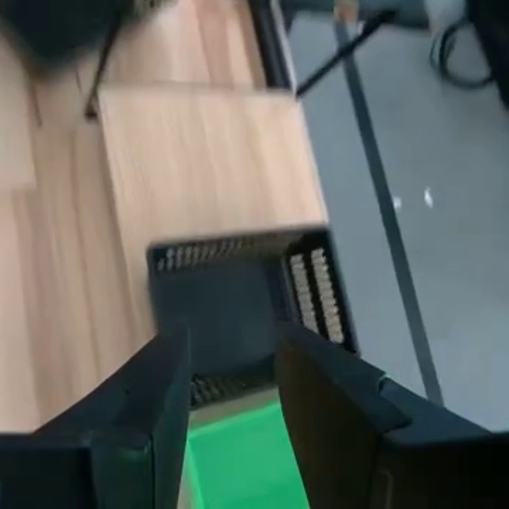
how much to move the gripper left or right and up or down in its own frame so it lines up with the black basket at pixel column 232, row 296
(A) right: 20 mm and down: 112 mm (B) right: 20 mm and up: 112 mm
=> A
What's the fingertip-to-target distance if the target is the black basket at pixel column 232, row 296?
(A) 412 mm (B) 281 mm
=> B
